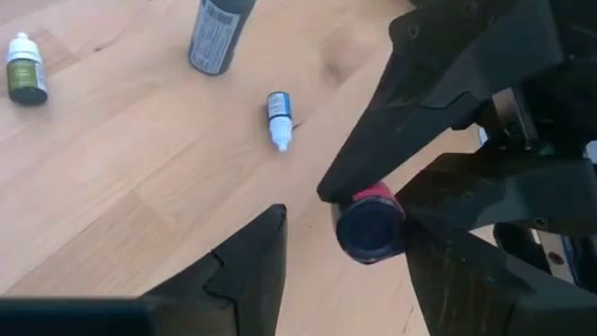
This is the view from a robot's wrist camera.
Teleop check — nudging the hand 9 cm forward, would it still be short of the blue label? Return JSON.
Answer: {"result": true}
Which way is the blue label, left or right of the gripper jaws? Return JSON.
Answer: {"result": "left"}
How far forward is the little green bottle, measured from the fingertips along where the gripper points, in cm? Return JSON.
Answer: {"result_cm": 13.8}
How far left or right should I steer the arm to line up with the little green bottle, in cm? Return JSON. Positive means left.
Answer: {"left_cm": 18.5}
